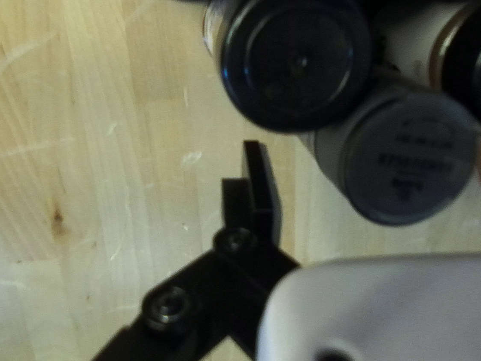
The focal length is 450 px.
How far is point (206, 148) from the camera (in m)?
0.249
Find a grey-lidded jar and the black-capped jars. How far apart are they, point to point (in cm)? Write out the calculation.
Grey-lidded jar: at (416, 163), depth: about 13.5 cm
Black-capped jars: at (295, 54), depth: about 12.4 cm
Offset in the image plane: about 4.9 cm
Depth offset = 13.5 - 12.4 = 1.1 cm
Total distance = sqrt(offset in the image plane^2 + depth offset^2) = sqrt(4.9^2 + 1.1^2) = 5.0 cm
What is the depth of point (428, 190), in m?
0.138
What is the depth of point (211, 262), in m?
0.116
